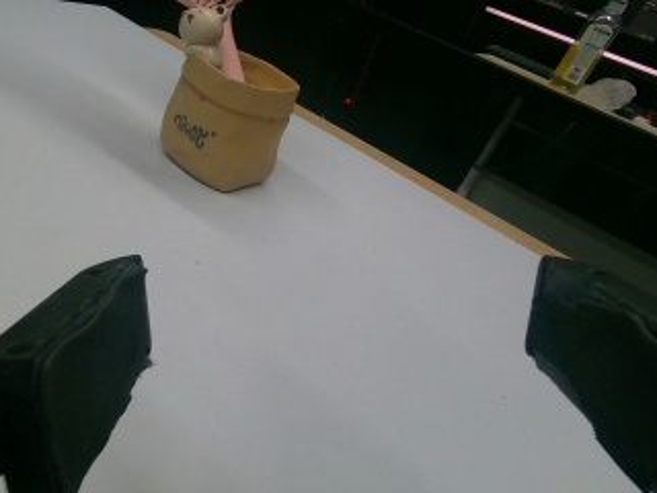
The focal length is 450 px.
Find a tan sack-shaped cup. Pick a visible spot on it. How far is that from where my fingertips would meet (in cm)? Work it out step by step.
Where the fingertips would meet: pixel (336, 272), depth ≈ 11.2 cm
Tan sack-shaped cup: pixel (226, 116), depth ≈ 27.9 cm
Forward = object depth - fingertip depth = 27.9 - 11.2 = 16.7 cm
Right of the fingertips ≈ -5.5 cm
Down from the fingertips ≈ -8.8 cm
Straight-line distance = √(forward² + right² + down²) = √(16.7² + (-5.5)² + (-8.8)²) = 19.7 cm
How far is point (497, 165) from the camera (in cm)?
159.6
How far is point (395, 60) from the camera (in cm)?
169.5
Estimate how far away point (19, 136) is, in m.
0.282
